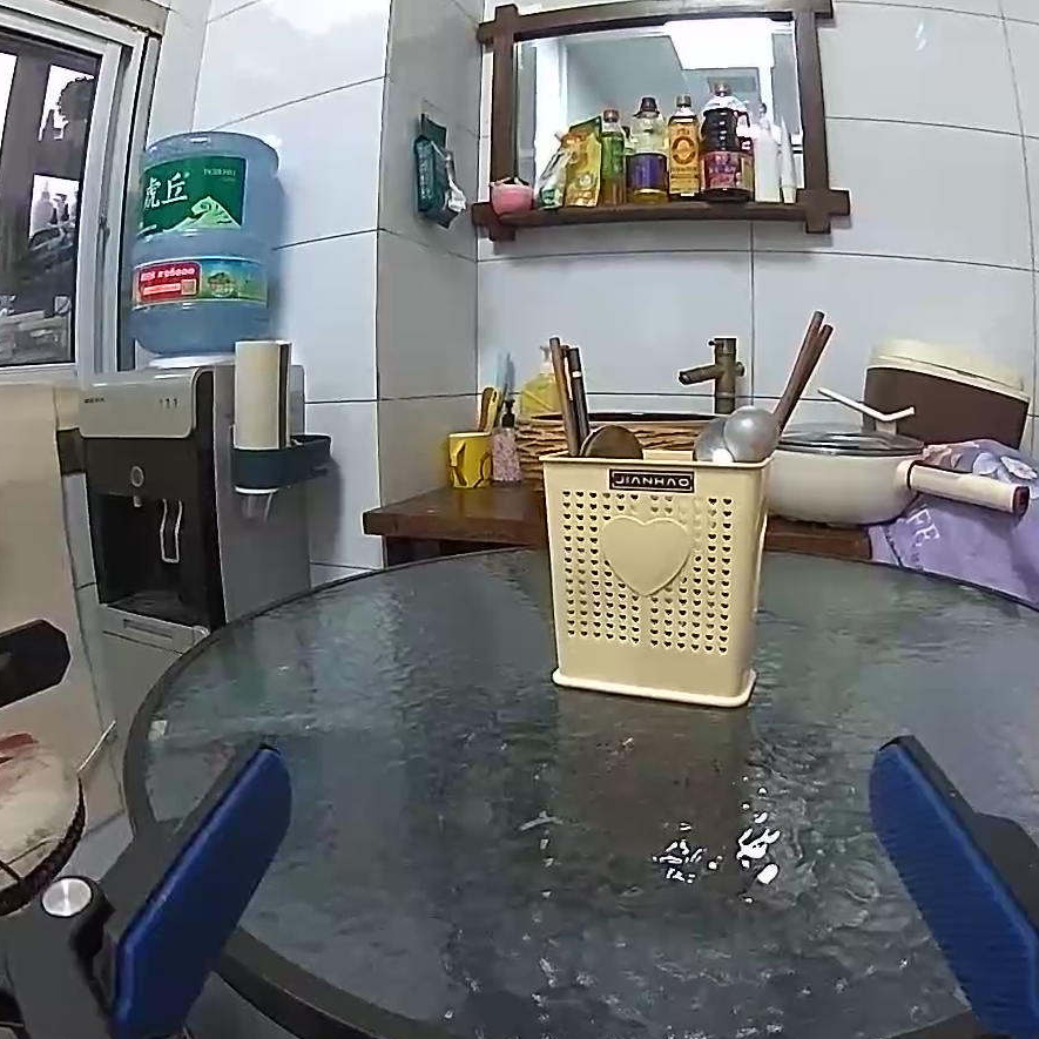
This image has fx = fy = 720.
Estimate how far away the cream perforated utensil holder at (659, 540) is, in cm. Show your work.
Physical size ≈ 13.4 cm
Edges: (552, 567), (757, 583)
Apparent size = √((757 - 552)² + (583 - 567)²) = 206 px
Distance = focal length × physical size / apparent size = 720 × 13.4 / 206 = 46.8 cm
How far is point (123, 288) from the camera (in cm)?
114.9
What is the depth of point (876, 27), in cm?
116.4
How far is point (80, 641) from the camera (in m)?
1.099
